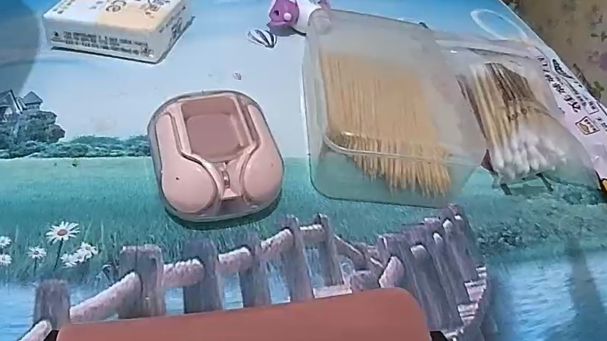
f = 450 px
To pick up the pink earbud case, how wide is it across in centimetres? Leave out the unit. 3.9
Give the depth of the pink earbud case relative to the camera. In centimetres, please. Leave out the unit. 13.8
